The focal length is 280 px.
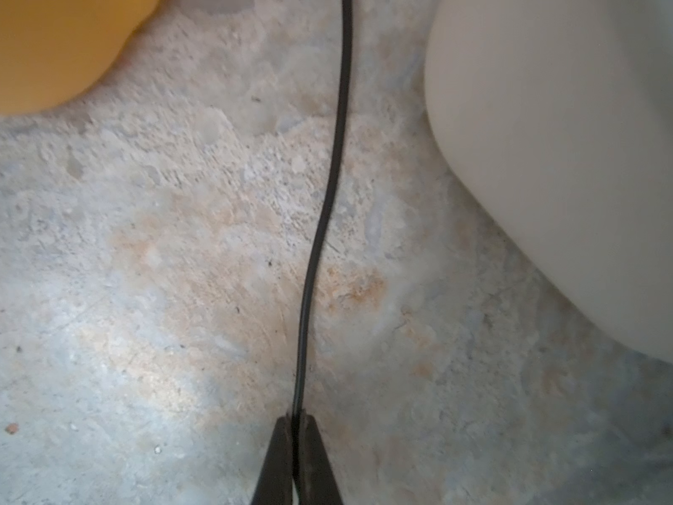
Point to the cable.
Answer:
(340, 131)

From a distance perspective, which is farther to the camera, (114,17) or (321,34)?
(321,34)

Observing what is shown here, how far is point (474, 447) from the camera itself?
0.110 meters

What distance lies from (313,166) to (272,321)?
0.050m

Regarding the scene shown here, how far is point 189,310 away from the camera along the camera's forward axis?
8.7 centimetres

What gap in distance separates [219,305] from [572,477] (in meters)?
0.149

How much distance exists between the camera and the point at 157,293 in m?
0.085

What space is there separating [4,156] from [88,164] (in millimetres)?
24

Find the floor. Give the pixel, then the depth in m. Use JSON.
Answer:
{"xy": [126, 219], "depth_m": 0.082}

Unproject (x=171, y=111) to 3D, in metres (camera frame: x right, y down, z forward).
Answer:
(-0.053, -0.041, 0.085)

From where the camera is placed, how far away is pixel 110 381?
0.081m

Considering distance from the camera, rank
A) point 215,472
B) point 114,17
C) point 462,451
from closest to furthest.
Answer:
point 114,17
point 215,472
point 462,451

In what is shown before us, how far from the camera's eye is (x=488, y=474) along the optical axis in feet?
0.367

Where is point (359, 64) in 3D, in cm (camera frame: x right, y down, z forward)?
(0.6, -5.7, 9.9)

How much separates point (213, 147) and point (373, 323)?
0.252 ft

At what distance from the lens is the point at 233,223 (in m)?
0.090

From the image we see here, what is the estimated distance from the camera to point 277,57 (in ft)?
0.304

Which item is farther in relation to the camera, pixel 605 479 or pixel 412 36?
pixel 605 479

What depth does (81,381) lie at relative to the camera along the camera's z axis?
7.9 centimetres
